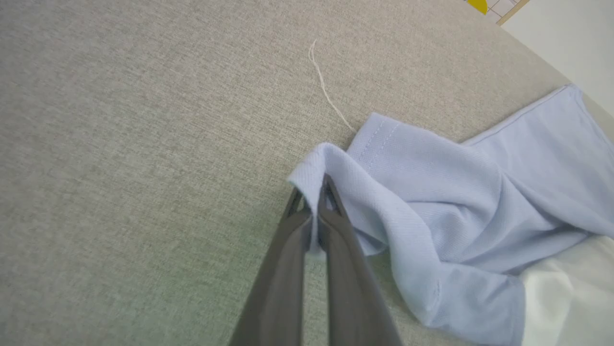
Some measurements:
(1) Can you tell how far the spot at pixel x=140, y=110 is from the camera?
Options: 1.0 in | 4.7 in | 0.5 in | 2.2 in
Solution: 4.7 in
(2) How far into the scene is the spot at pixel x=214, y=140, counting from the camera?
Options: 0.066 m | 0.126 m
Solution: 0.126 m
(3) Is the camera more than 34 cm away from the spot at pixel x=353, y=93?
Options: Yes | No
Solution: No
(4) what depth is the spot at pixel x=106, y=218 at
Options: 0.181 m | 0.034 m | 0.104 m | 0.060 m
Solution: 0.104 m
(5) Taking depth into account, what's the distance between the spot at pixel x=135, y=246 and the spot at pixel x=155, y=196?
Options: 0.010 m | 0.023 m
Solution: 0.023 m
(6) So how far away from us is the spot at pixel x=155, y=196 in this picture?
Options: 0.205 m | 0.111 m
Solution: 0.111 m
